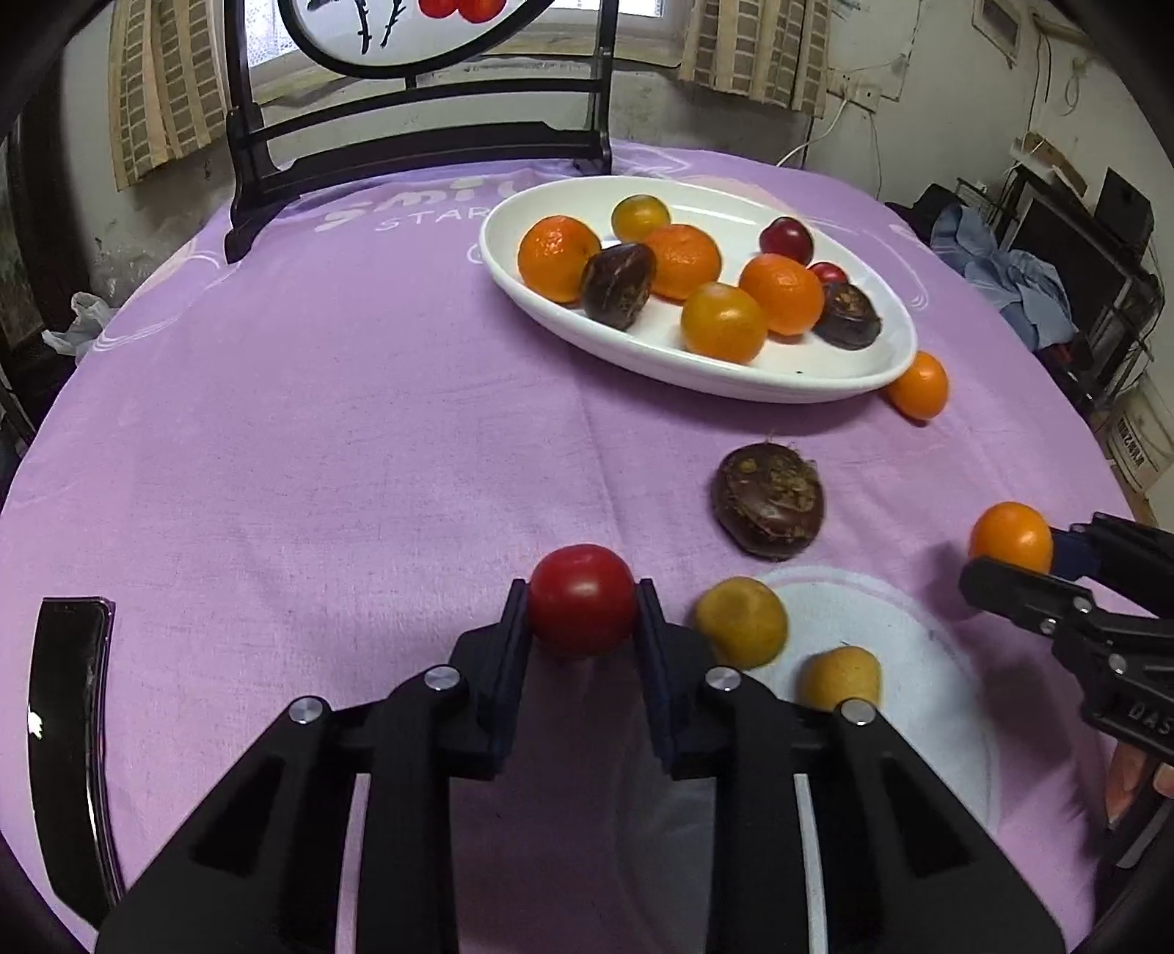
* **distance camera to the dark brown fruit @ 768,494 (cm):** 13.5
* **distance camera to the purple cloth @ 307,459 (cm):** 15.3
* **distance camera to the red tomato @ 580,588 (cm):** 10.5
